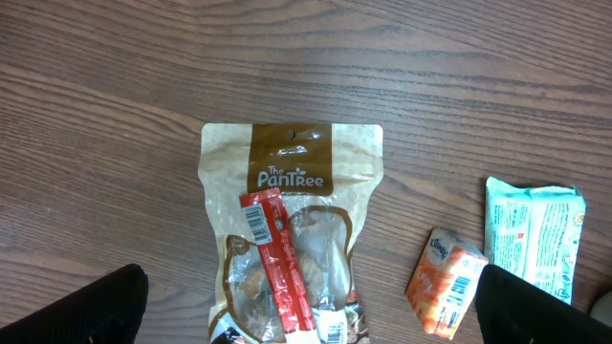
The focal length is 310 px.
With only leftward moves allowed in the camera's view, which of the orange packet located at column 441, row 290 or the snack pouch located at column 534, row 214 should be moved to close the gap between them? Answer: the snack pouch
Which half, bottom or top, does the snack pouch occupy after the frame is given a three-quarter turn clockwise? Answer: top
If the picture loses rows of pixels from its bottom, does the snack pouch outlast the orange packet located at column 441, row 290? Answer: yes
